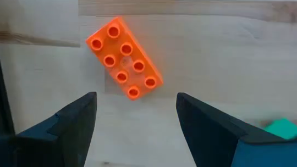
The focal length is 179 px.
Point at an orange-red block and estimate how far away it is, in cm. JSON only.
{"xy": [124, 65], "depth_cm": 14.3}
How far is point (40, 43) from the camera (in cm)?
16.6
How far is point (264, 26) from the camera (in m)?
0.14
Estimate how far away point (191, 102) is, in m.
0.09
